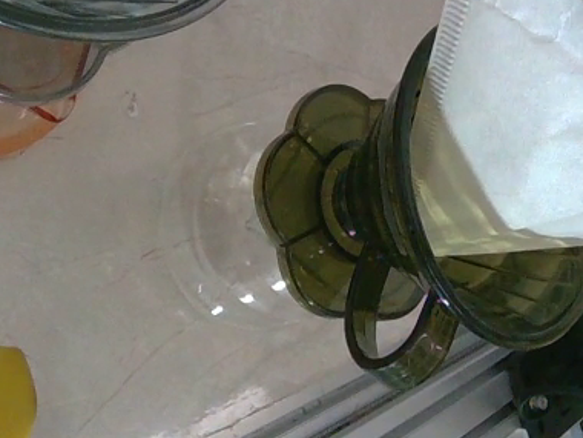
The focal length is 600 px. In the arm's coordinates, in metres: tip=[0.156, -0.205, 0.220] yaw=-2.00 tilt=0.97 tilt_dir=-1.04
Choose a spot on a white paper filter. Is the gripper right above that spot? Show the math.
White paper filter: pixel (560, 134)
Spot straight below the gripper: (8, 351)
Gap right in the picture ≈ 0.083 m
Gap up in the picture ≈ 0.057 m
Picture right, in the arm's axes = (cos(yaw), sin(yaw)) = (cos(-2.00), sin(-2.00)) = (-0.416, -0.909)
Picture up, in the arm's axes = (-sin(yaw), cos(yaw)) = (0.909, -0.416)
Move = gap right · picture right + gap up · picture up = 0.083 · (-0.416, -0.909) + 0.057 · (0.909, -0.416) = (0.017, -0.099) m
Goal = tip + move = (0.156, -0.205) + (0.017, -0.099) = (0.173, -0.304) m
Length of the move = √(0.017² + (-0.099)²) = 0.100 m
Lined up (within 0.02 m)? 0.100 ≥ 0.02, so no
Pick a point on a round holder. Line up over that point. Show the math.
Round holder: pixel (335, 195)
Spot straight below the gripper: (8, 351)
Gap right in the picture ≈ 0.084 m
Gap up in the picture ≈ 0.057 m
Picture right, in the arm's axes = (cos(yaw), sin(yaw)) = (cos(-2.00), sin(-2.00)) = (-0.416, -0.909)
Picture up, in the arm's axes = (-sin(yaw), cos(yaw)) = (0.909, -0.416)
Move = gap right · picture right + gap up · picture up = 0.084 · (-0.416, -0.909) + 0.057 · (0.909, -0.416) = (0.017, -0.100) m
Goal = tip + move = (0.156, -0.205) + (0.017, -0.100) = (0.173, -0.305) m
Length of the move = √(0.017² + (-0.100)²) = 0.101 m
Lined up before the move (within 0.02 m)? 0.101 ≥ 0.02, so no
